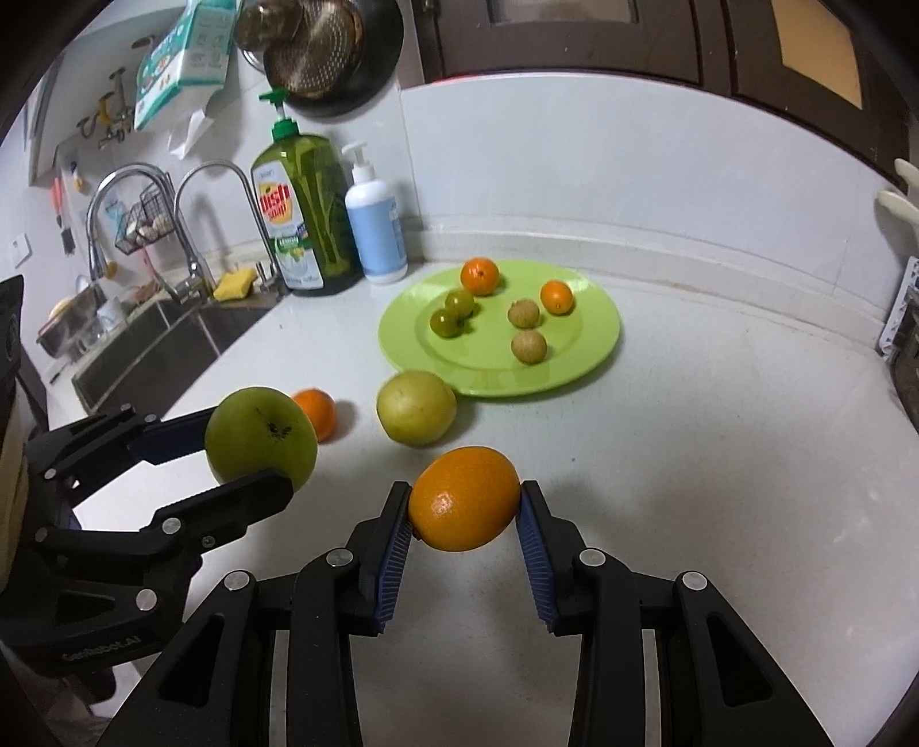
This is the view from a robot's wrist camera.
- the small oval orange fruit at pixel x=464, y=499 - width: 0.037m.
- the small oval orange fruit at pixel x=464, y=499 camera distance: 0.101m.
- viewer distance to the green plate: 0.295m.
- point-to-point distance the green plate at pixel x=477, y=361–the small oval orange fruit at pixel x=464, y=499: 0.202m.
